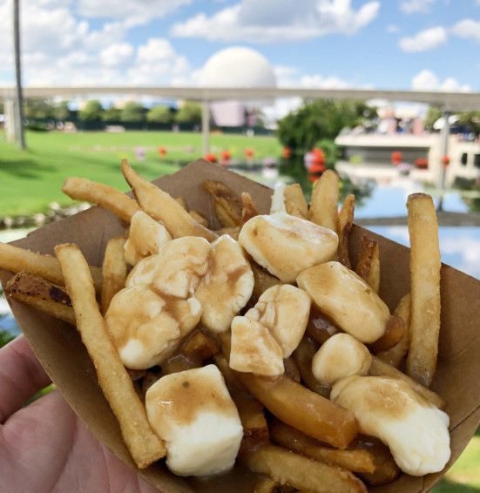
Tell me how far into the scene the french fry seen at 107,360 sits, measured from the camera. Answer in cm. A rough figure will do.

27 centimeters

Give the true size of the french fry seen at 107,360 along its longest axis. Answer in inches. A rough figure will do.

3 inches

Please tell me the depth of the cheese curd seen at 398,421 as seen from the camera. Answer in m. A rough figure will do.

0.26 meters

